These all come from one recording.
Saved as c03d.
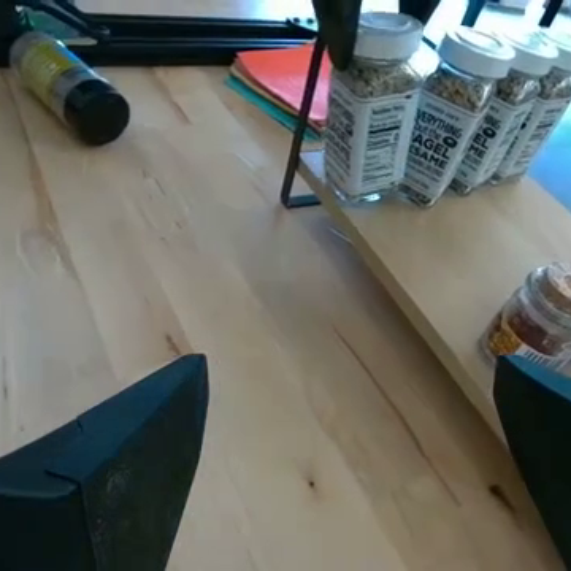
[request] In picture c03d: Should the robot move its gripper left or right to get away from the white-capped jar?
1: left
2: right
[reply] 1
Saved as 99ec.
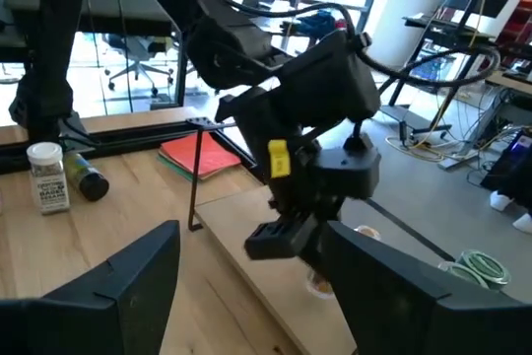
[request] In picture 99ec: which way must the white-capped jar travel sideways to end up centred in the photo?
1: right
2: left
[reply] 1
